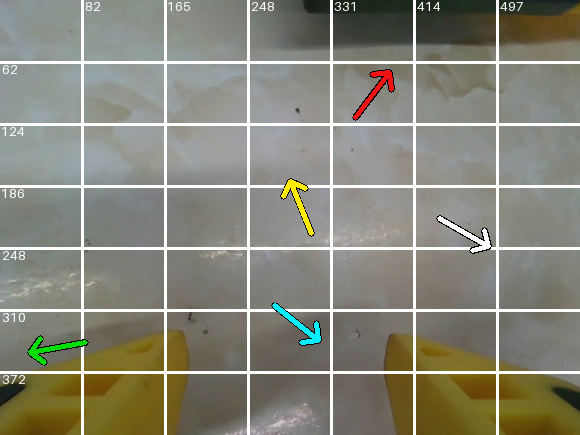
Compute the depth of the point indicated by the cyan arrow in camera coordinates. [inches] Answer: 4.9 in or so.
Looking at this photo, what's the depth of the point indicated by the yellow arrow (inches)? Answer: 4.9 in.
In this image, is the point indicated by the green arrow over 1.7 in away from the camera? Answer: Yes.
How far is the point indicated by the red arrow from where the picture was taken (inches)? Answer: Maybe 5.7 in.
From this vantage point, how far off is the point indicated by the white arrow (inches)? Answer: The depth is 6.1 in.
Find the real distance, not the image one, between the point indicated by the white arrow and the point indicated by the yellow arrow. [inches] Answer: Just about 3.7 in.
